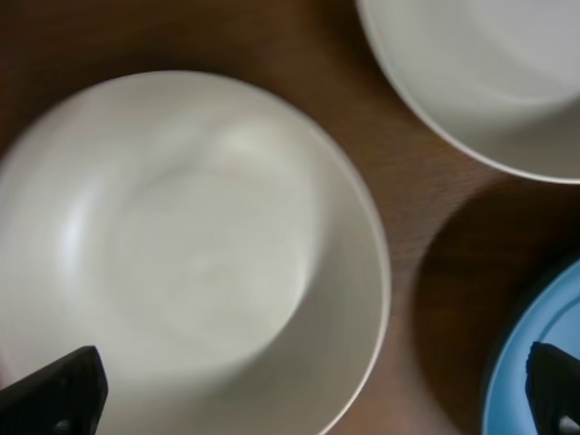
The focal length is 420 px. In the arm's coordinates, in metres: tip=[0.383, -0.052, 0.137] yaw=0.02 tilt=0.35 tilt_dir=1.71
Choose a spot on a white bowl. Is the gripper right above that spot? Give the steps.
White bowl: at (181, 249)
Going straight down, the gripper lands at: (318, 256)
Offset right in the picture ≈ -0.080 m
Offset up in the picture ≈ 0.004 m
Picture right, in the arm's axes = (cos(yaw), sin(yaw)) = (cos(0.02), sin(0.02)) = (1.000, 0.020)
Picture up, in the arm's axes = (-sin(yaw), cos(yaw)) = (-0.020, 1.000)
Move = offset right × picture right + offset up × picture up = -0.080 × (1.000, 0.020) + 0.004 × (-0.020, 1.000) = (-0.080, 0.002) m
Goal = tip + move = (0.383, -0.052) + (-0.080, 0.002) = (0.303, -0.050) m
Distance to move = √((-0.080)² + 0.002²) = 0.080 m
Lined up (within 0.02 m)? 0.080 ≥ 0.02, so no
